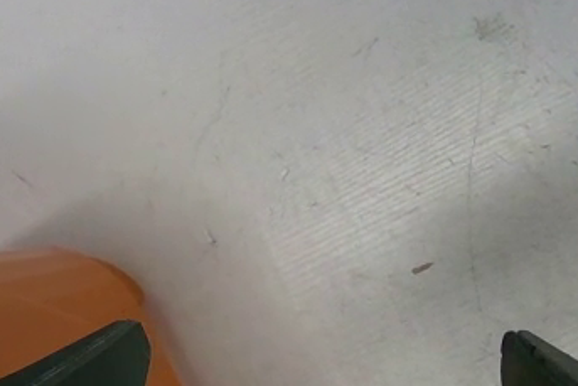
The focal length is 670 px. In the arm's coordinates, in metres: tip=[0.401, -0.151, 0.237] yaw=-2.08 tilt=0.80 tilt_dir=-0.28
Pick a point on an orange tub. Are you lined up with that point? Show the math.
Orange tub: pixel (27, 300)
Spot straight below the gripper: (434, 253)
Gap right in the image ~ -0.171 m
Gap up in the image ~ -0.016 m
Image right, in the arm's axes = (cos(yaw), sin(yaw)) = (cos(-2.08), sin(-2.08)) = (-0.487, -0.873)
Image up, in the arm's axes = (-sin(yaw), cos(yaw)) = (0.873, -0.487)
Move = gap right * image right + gap up * image up = -0.171 * (-0.487, -0.873) + (-0.016) * (0.873, -0.487) = (0.069, 0.157) m
Goal = tip + move = (0.401, -0.151) + (0.069, 0.157) = (0.470, 0.006) m
Distance to move = sqrt(0.069**2 + 0.157**2) = 0.171 m
Lined up (within 0.02 m)? 0.171 >= 0.02, so no
